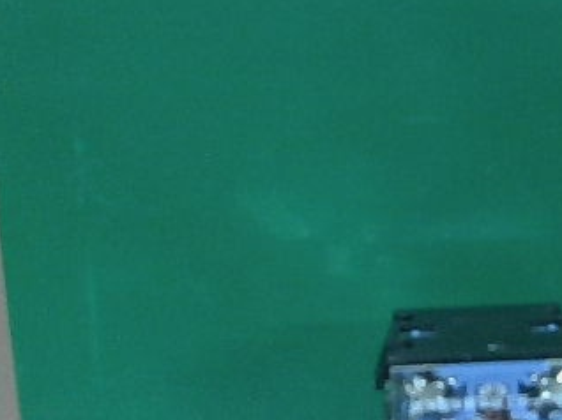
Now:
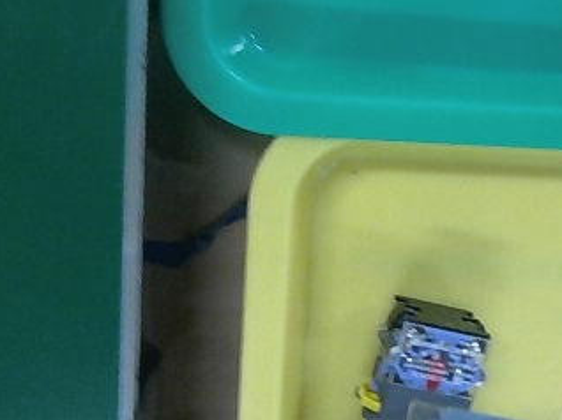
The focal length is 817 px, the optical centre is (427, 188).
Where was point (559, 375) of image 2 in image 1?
out of view
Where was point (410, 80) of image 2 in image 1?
out of view
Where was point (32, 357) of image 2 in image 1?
out of view
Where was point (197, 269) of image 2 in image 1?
out of view
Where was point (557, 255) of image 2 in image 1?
out of view
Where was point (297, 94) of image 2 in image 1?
out of view
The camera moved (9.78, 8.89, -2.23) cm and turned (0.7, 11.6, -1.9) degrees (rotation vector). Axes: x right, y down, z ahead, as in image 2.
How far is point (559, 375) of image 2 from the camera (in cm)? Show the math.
Match in image 1: out of view, so can't triangulate
Depth by eye ≈ 33.4 cm
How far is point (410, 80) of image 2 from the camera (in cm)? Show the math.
Match in image 1: out of view, so can't triangulate
Depth by eye ≈ 28.3 cm
